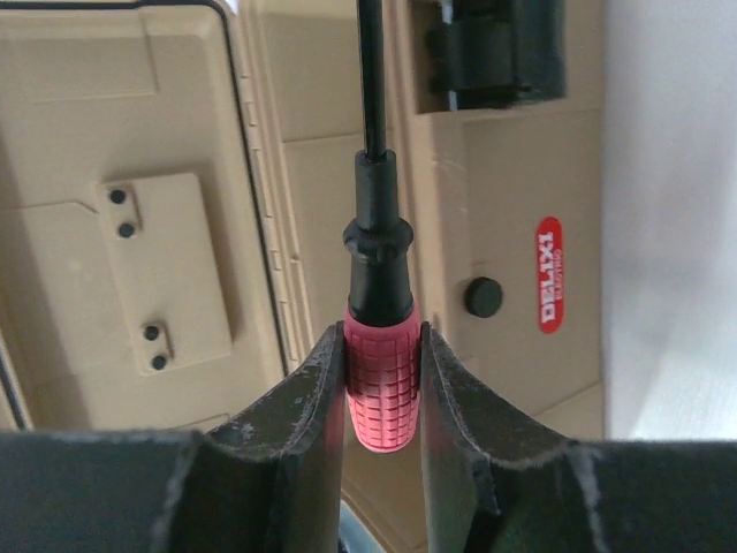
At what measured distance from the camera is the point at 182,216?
1.440 ft

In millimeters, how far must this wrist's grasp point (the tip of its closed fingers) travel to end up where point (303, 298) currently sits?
316

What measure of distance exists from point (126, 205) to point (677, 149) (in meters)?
0.409

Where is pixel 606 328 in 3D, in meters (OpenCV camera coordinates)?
(0.180, 0.040, 0.366)

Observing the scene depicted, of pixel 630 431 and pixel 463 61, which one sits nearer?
pixel 463 61

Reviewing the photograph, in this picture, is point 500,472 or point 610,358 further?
point 610,358

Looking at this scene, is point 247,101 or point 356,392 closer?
point 356,392

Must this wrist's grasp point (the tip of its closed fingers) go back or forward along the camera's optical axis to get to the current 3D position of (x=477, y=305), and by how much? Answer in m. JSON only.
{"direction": "forward", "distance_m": 0.126}

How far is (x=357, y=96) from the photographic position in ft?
1.450

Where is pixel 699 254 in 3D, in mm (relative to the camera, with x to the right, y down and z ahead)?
(202, -14, 292)

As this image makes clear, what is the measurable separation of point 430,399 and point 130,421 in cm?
42.2

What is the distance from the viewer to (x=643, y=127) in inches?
12.00

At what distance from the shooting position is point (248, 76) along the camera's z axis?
0.410m

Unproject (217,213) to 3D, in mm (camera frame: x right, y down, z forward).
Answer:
(-136, -57, 454)

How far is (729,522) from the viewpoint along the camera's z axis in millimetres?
30

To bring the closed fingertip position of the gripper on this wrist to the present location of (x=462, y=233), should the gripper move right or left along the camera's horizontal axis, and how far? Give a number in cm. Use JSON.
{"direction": "right", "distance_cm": 4.1}

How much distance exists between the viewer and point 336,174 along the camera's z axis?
17.58 inches

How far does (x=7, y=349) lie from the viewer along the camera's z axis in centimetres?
39.2

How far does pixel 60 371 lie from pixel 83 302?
0.200 feet

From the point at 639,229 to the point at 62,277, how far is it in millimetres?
442

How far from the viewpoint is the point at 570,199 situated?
1.039 feet

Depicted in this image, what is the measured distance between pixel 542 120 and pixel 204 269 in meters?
0.311

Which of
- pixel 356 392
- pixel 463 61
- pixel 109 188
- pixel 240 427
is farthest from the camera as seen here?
pixel 109 188

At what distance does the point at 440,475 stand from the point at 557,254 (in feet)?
0.836

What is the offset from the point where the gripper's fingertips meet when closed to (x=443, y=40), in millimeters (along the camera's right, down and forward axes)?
(29, -125, 75)

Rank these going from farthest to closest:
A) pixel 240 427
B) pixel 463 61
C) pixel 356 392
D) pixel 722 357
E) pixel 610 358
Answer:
pixel 610 358
pixel 722 357
pixel 463 61
pixel 356 392
pixel 240 427

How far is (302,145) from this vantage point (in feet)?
1.401
